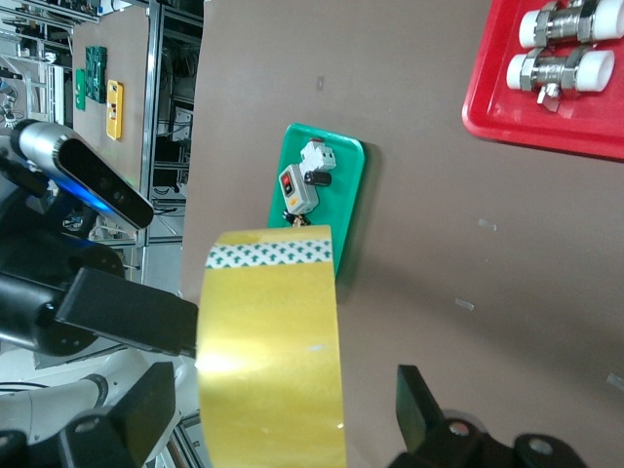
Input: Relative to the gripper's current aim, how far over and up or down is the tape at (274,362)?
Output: Left by 2 millimetres, up by 28 millimetres.
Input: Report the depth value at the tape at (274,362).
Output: 113 millimetres.
